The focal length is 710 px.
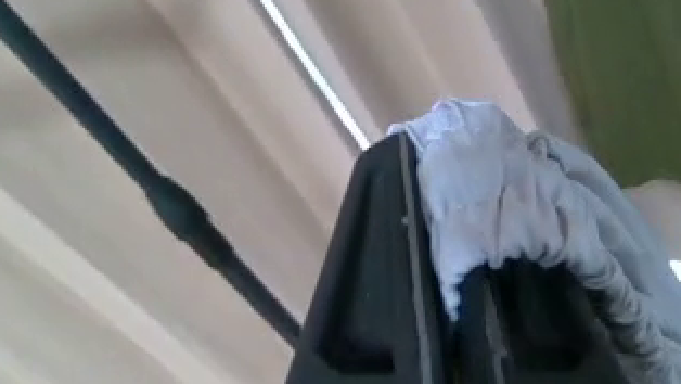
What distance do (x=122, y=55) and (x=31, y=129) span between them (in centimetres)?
12.4

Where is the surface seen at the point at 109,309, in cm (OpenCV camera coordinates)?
(-29.0, 14.8, 90.6)

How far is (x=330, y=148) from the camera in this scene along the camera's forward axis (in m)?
0.774

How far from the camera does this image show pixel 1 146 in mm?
715

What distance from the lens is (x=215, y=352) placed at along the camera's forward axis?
3.283 ft

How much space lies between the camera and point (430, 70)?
28.40 inches

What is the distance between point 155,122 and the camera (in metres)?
0.721

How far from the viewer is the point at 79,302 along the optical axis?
89.2cm

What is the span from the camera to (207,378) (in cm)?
104.0

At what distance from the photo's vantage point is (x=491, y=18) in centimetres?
69.3

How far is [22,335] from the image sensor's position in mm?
916

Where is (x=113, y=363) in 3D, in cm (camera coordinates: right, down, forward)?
(-30.9, 23.5, 98.2)

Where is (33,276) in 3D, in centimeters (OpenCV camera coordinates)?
(-36.1, 10.0, 84.9)
